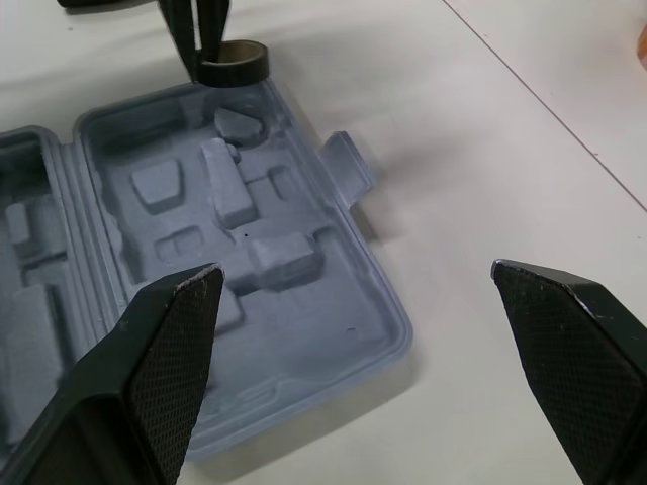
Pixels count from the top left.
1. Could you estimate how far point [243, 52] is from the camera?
about 21.8 cm
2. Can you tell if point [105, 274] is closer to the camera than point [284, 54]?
yes
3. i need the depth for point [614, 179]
about 26.7 cm
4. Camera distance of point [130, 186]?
about 22.4 cm
